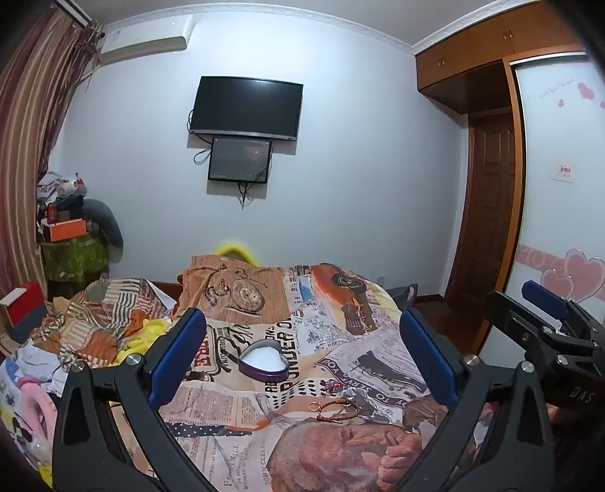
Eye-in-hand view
Prompt: Measure point <441, 302> to point <172, 270>, straight line. Measure in centimetres.
Response: 256 centimeters

Prompt: What's the distance from my viewpoint to point <277, 159> in centimetres?
Response: 153 centimeters

Prompt: Give me the depth of point <172, 270>. Measure in centimetres.
Response: 153 centimeters

Prompt: How far is point <399, 170> from me, looking through this camera in centimetres?
Response: 175 centimeters

Prompt: How far is point <399, 170> from point <164, 181> in centimetres?
Response: 181 centimeters

